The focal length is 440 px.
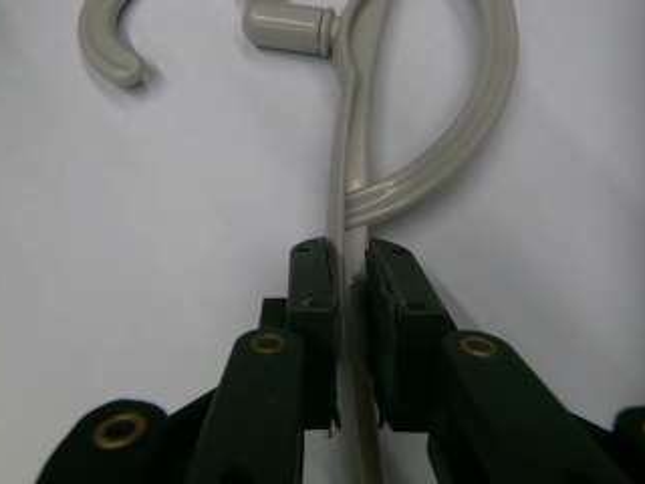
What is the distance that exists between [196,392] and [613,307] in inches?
4.50

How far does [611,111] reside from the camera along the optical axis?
142mm

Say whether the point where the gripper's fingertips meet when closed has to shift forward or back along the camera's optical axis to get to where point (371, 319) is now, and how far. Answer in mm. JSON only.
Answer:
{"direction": "back", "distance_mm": 25}

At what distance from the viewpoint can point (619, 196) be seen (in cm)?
13.2

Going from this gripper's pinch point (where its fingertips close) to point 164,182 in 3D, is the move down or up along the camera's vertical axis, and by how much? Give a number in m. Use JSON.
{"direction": "up", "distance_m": 0.025}

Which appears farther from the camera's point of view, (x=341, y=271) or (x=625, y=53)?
(x=625, y=53)

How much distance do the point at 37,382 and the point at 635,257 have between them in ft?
0.55

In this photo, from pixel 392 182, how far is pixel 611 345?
75 millimetres

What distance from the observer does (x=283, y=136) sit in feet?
0.45

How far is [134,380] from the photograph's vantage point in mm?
114

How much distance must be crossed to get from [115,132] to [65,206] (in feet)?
0.09

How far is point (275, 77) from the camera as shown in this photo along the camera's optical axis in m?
0.14

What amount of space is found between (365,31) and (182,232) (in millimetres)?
82

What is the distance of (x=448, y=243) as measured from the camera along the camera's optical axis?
0.13 metres

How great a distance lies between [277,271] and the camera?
0.12m

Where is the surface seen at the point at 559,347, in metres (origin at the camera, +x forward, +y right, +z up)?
(0.118, 0.062, -0.028)

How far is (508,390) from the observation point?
0.06 m

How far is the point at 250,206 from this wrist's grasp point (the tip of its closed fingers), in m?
0.04

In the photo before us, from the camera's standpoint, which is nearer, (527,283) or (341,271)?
(341,271)

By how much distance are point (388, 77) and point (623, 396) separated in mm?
110

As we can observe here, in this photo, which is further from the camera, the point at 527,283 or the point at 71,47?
the point at 71,47

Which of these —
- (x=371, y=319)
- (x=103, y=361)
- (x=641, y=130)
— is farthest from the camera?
(x=641, y=130)

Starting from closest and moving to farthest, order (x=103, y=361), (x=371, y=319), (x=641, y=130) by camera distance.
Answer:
(x=371, y=319)
(x=103, y=361)
(x=641, y=130)

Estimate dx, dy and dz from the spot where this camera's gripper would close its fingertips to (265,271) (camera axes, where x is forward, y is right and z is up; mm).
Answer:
(11, -20, -2)

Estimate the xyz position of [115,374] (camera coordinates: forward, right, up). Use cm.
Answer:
(11.4, -5.5, -3.5)

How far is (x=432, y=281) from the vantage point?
0.12 meters

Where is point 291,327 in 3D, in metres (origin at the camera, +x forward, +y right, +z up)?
(0.074, -0.005, -0.014)
